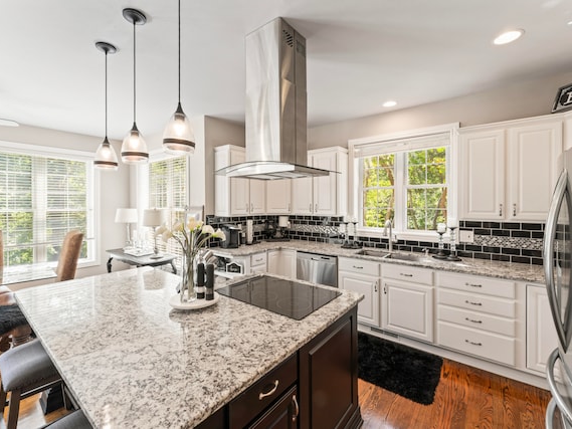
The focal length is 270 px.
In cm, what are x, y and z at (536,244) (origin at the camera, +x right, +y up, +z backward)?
(243, -29, -264)

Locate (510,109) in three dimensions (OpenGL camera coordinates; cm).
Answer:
(230, 108, -279)

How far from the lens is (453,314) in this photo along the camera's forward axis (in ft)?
8.34

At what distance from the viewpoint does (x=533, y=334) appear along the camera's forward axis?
7.23 feet

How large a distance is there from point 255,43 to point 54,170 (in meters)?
4.29

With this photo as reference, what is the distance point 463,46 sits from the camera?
2.11 m

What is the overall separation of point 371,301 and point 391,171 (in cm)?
175

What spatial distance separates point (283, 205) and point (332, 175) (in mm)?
921

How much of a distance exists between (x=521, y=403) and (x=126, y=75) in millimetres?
4321

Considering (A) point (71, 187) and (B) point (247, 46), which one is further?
(A) point (71, 187)

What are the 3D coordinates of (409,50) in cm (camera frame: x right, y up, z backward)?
(99, 131, -217)

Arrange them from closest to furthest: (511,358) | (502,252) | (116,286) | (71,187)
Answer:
1. (116,286)
2. (511,358)
3. (502,252)
4. (71,187)

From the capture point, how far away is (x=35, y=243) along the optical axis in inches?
162

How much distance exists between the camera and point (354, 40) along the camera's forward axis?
2028 millimetres

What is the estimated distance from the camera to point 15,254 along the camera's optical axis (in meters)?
3.95

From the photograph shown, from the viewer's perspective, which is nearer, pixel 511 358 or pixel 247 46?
pixel 247 46

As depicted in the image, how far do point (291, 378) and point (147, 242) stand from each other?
4185 mm

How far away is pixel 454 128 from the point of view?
3020 mm

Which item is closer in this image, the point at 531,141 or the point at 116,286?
the point at 116,286

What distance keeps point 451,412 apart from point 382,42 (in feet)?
9.16

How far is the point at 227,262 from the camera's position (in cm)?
350

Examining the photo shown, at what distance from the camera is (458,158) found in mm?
2825

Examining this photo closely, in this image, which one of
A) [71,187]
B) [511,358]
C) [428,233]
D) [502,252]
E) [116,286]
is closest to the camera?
[116,286]
